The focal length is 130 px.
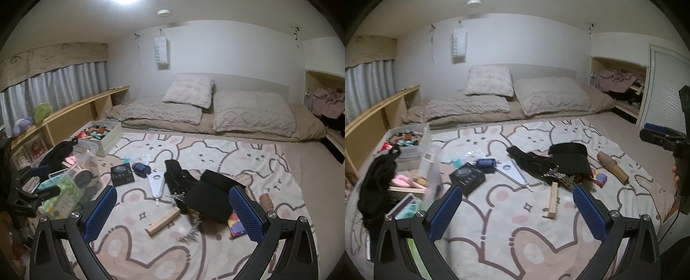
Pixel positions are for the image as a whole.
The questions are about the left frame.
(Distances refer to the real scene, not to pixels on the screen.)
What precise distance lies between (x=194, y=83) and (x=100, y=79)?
3.597ft

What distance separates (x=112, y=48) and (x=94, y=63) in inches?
11.45

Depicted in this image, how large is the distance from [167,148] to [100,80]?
1243mm

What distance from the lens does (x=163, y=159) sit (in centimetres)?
67.7

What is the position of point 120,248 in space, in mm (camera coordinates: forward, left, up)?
(287, 161, -300)

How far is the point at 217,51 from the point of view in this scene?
92.3 cm

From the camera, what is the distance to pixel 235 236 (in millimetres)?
299

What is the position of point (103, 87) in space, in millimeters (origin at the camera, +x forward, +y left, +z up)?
(1315, 847, 727)

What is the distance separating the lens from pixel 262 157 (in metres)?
0.606

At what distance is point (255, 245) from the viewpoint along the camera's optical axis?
255 mm

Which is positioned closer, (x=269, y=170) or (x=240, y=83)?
(x=269, y=170)

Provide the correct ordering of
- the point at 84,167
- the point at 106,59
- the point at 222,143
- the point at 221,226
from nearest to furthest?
1. the point at 221,226
2. the point at 84,167
3. the point at 222,143
4. the point at 106,59

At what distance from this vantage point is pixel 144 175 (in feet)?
1.892

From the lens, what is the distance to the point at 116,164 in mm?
670

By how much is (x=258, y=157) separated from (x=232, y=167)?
0.187 meters

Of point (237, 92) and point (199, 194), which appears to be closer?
point (199, 194)

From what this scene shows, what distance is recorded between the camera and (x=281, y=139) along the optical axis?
704 millimetres
